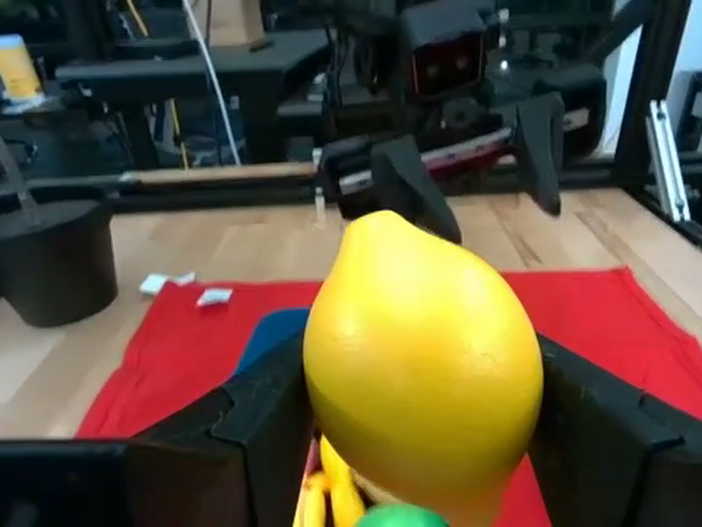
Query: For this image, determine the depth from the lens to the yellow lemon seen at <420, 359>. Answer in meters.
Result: 0.076 meters
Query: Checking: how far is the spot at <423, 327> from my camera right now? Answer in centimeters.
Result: 7.7 centimeters
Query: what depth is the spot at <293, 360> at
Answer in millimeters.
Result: 87 millimeters
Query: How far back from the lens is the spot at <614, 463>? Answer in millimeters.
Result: 62 millimeters
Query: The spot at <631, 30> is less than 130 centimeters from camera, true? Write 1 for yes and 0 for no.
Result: 1
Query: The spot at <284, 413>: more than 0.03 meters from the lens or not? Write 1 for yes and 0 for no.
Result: 1
